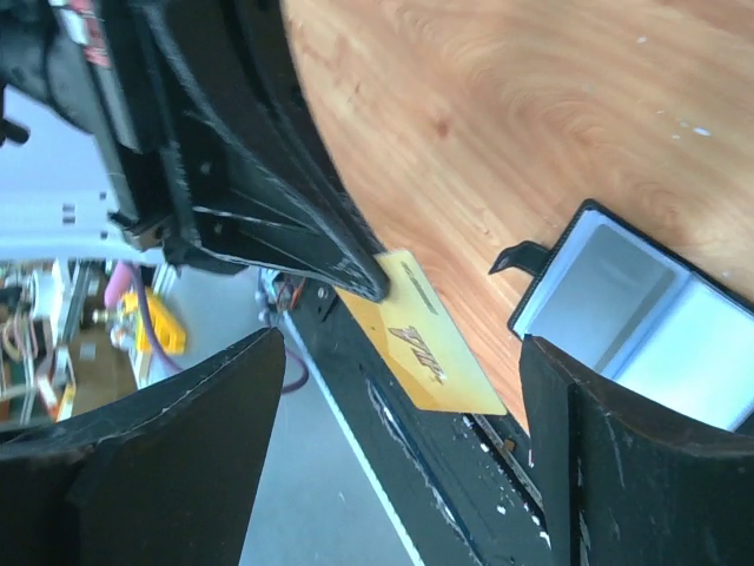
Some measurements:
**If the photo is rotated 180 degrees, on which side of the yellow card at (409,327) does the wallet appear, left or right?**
left

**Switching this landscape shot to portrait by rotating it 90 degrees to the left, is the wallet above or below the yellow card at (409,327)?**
above

